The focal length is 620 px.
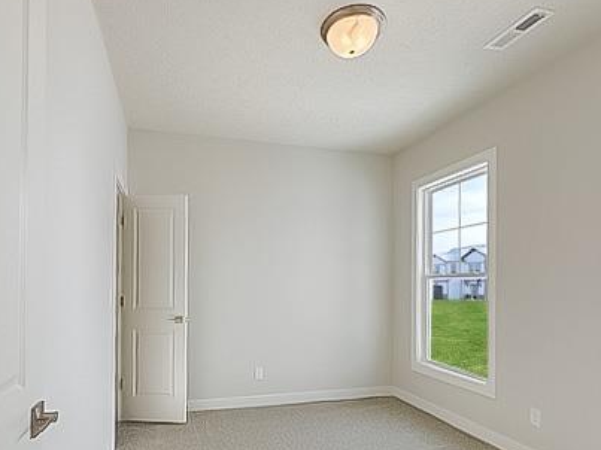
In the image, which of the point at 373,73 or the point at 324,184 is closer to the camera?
the point at 373,73

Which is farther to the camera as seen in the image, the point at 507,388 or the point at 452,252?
the point at 452,252

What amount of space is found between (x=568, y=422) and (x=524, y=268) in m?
0.97

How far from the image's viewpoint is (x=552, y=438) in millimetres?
3944

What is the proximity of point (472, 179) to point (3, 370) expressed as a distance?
4.55 metres

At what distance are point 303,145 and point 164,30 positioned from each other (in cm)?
284

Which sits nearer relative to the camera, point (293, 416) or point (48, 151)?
point (48, 151)

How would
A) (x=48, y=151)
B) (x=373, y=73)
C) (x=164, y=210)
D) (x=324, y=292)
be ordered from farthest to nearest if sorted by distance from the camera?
(x=324, y=292) → (x=164, y=210) → (x=373, y=73) → (x=48, y=151)

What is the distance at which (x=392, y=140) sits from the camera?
585 cm

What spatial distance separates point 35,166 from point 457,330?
4618mm

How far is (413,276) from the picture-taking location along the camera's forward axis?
594 centimetres

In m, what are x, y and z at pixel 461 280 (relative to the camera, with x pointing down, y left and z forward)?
(0.45, -1.31, 5.25)

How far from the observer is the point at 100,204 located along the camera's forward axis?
11.1ft

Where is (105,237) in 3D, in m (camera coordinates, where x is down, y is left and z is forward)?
(0.07, 1.15, 3.55)

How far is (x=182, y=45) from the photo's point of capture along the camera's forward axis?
11.6ft

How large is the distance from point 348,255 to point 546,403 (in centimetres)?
258

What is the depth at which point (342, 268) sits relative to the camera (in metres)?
6.21

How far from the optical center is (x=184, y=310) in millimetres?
5070

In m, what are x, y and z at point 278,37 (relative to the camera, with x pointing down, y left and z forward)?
(-1.07, 0.13, 3.47)

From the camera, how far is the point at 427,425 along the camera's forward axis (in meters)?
5.09

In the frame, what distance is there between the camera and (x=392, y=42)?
11.7ft

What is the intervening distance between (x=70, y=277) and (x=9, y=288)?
1470 millimetres

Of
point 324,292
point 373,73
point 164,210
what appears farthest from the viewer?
point 324,292
